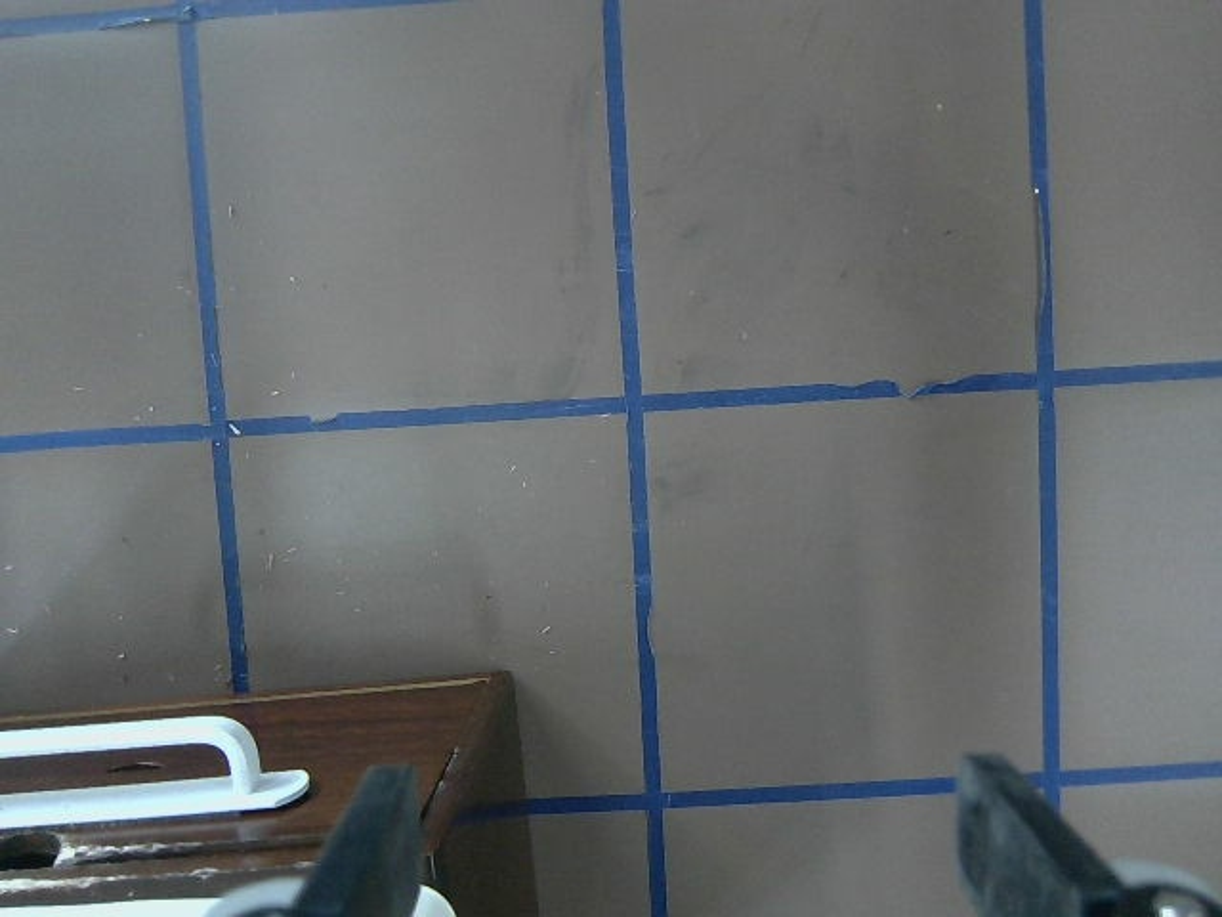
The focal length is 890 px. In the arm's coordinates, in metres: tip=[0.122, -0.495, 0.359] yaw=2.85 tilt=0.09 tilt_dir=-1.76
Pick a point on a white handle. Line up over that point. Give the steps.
White handle: at (249, 788)
Where the gripper would land: (647, 552)
Gap right in the image ~ -0.184 m
Gap up in the image ~ -0.090 m
Image right, in the arm's axes = (cos(yaw), sin(yaw)) = (cos(2.85), sin(2.85)) = (-0.958, 0.287)
Image up, in the arm's axes = (-sin(yaw), cos(yaw)) = (-0.287, -0.958)
Move = gap right * image right + gap up * image up = -0.184 * (-0.958, 0.287) + (-0.090) * (-0.287, -0.958) = (0.202, 0.033) m
New position = tip + move = (0.122, -0.495) + (0.202, 0.033) = (0.324, -0.462) m
Distance to move = sqrt(0.202**2 + 0.033**2) = 0.205 m
Lined up before the move (within 0.02 m)? 0.205 >= 0.02, so no
